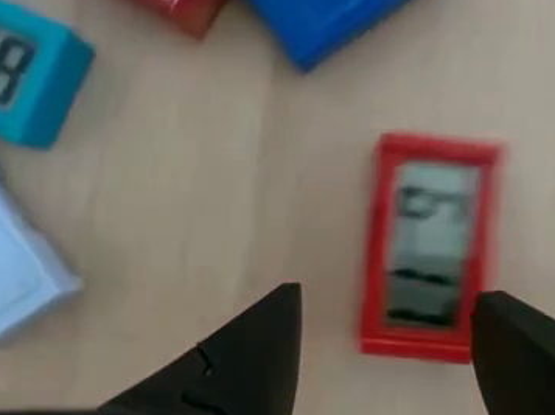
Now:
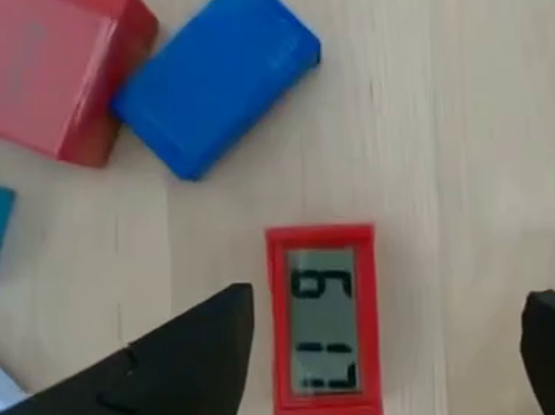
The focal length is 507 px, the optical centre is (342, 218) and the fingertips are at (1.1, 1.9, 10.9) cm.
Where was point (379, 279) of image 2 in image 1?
[493, 210]
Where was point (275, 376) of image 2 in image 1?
[366, 301]
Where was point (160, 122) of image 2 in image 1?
out of view
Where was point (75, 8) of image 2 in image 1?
out of view
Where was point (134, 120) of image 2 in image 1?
out of view
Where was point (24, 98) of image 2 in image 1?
out of view
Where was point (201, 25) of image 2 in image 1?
out of view
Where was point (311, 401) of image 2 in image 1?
[401, 334]
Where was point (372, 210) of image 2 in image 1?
[495, 135]
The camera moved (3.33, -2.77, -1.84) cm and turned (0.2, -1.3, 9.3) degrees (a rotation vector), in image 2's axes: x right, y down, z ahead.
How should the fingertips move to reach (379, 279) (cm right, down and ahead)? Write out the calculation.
In image 1: (493, 210)
Lens distortion: small
Corrected for the turn = (493, 210) rotated by (-0.2, 1.3, -9.3) degrees = (502, 186)
Shift in x = 502 - 379 = 123 px
Pixels from centre = 502 - 342 = 160 px
Depth = (focal length * move right - pixels from centre * move ahead) / shift = (507 * 3.33 - 160 * (-1.84)) / 123 = (1688.31 - (-294.4)) / 123 = 1982.71 / 123 = 16.1 cm
Right of the camera = (x - centre x) * depth / focal length = (379 - 342) * 16.1 / 507 = 1.2 cm
Down from the camera = (y - centre y) * depth / focal length = (279 - 218) * 16.1 / 507 = 1.9 cm
From the fingertips = (right, down, depth) - fingertips = (1.2, 1.9, 16.1) - (1.1, 1.9, 10.9) = (0.1, 0.0, 5.2) cm
Would closing now pinch that exact spot? no
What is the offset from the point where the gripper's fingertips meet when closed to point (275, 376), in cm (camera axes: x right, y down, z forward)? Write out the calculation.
In image 1: (366, 301)
Lens distortion: small
Corrected for the turn = (366, 301) rotated by (-0.2, 1.3, -9.3) degrees = (391, 297)
Shift in x = 391 - 275 = 116 px
Pixels from centre = 391 - 342 = 49 px
Depth = (focal length * move right - pixels from centre * move ahead) / shift = (507 * 3.33 - 49 * (-1.84)) / 116 = (1688.31 - (-90.16)) / 116 = 1778.47 / 116 = 15.3 cm
Right of the camera = (x - centre x) * depth / focal length = (275 - 342) * 15.3 / 507 = -2.0 cm
Down from the camera = (y - centre y) * depth / focal length = (376 - 218) * 15.3 / 507 = 4.8 cm
From the fingertips = (right, down, depth) - fingertips = (-2.0, 4.8, 15.3) - (1.1, 1.9, 10.9) = (-3.1, 2.9, 4.4) cm
Would closing now pinch that exact spot? no
